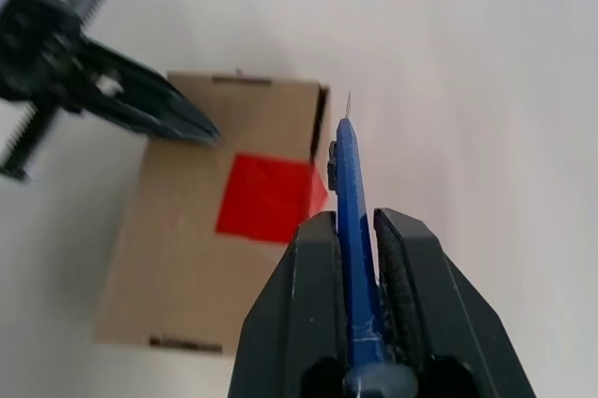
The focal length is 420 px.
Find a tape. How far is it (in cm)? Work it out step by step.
Position in the image: (267, 197)
Opposite edges: (224, 191), (310, 206)
Apparent span = √((310 - 224)² + (206 - 191)²) = 87 px
True span ≈ 4.3 cm
Distance from the camera = focal length × true span / apparent span = 420 × 4.3 / 87 = 20.8 cm
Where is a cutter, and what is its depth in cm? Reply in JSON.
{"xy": [354, 223], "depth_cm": 8.5}
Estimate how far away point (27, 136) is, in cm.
20.2
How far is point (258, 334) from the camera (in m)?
0.061
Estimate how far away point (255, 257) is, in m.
0.199
